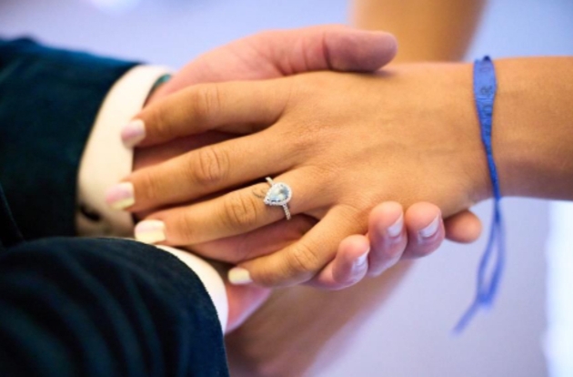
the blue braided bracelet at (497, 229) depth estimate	382 millimetres.
